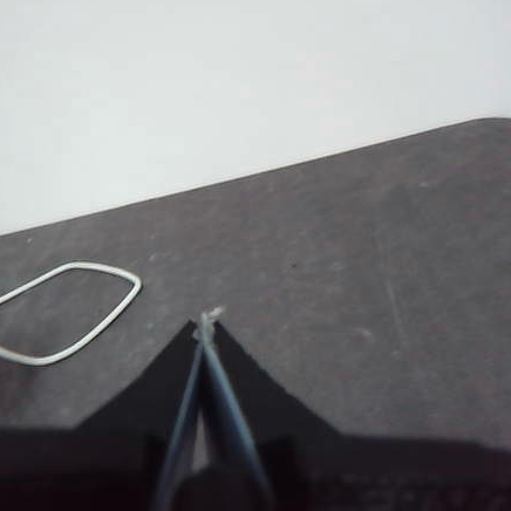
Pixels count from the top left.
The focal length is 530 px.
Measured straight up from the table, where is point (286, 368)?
0 cm
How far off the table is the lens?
33 cm
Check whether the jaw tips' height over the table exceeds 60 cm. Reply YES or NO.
NO
